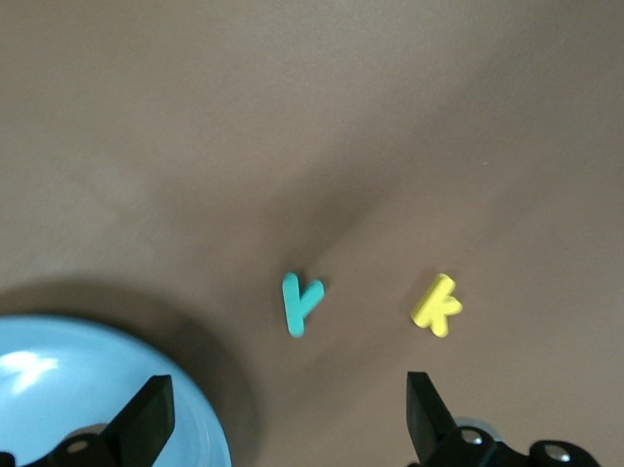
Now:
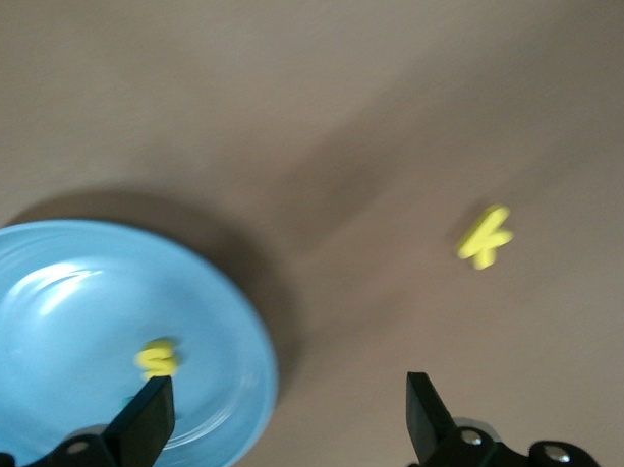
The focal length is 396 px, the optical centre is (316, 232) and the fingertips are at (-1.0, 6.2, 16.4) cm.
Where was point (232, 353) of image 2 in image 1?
[190, 443]
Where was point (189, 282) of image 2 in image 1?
[140, 373]
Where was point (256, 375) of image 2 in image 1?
[214, 466]
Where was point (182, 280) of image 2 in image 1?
[133, 371]
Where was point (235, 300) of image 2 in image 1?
[187, 389]
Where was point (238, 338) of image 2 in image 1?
[194, 427]
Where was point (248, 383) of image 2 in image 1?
out of view
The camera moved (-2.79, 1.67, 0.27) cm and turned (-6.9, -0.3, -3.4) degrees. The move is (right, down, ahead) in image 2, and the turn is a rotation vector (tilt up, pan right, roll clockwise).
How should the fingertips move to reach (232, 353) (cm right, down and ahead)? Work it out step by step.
Match in image 1: (190, 443)
Lens distortion: small
With the camera's turn undone = (190, 443) rotated by (6.9, 0.3, 3.4) degrees = (189, 378)
Disparity in x = 189 - 232 = -43 px
Pixels from centre = 189 - 316 = -127 px
Depth = (focal length × move right - pixels from centre × move ahead) / disparity = (396 × (-2.79) - (-127) × 0.27) / (-43) = (-1104.84 - (-34.29)) / (-43) = -1070.55 / (-43) = 24.9 cm
Right of the camera = (x - centre x) × depth / focal length = (232 - 316) × 24.9 / 396 = -5.3 cm
Down from the camera = (y - centre y) × depth / focal length = (353 - 232) × 24.9 / 396 = 7.6 cm
Offset = (right, down, depth) - fingertips = (-5.3, 7.6, 24.9) - (-1.0, 6.2, 16.4) = (-4.3, 1.4, 8.5) cm
Between the fingers? no
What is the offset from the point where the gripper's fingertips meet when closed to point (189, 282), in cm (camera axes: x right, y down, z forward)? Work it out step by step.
Match in image 1: (140, 373)
Lens distortion: small
With the camera's turn undone = (140, 373) rotated by (6.9, 0.3, 3.4) degrees = (142, 311)
Disparity in x = 142 - 189 = -47 px
Pixels from centre = 142 - 316 = -174 px
Depth = (focal length × move right - pixels from centre × move ahead) / disparity = (396 × (-2.79) - (-174) × 0.27) / (-47) = (-1104.84 - (-46.98)) / (-47) = -1057.86 / (-47) = 22.5 cm
Right of the camera = (x - centre x) × depth / focal length = (189 - 316) × 22.5 / 396 = -7.2 cm
Down from the camera = (y - centre y) × depth / focal length = (282 - 232) × 22.5 / 396 = 2.8 cm
Offset = (right, down, depth) - fingertips = (-7.2, 2.8, 22.5) - (-1.0, 6.2, 16.4) = (-6.2, -3.4, 6.1) cm
Between the fingers? no
